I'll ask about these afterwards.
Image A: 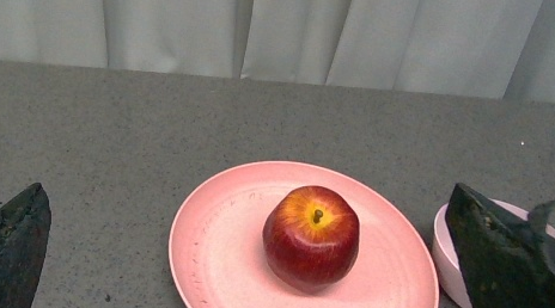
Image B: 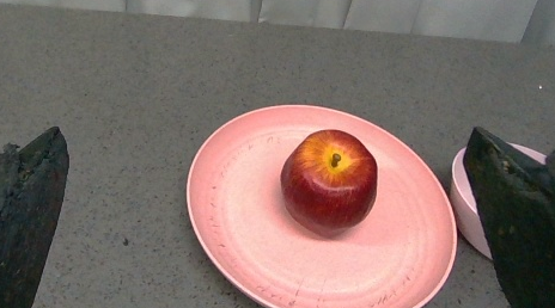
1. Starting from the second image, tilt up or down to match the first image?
Up.
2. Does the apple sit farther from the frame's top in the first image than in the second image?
Yes.
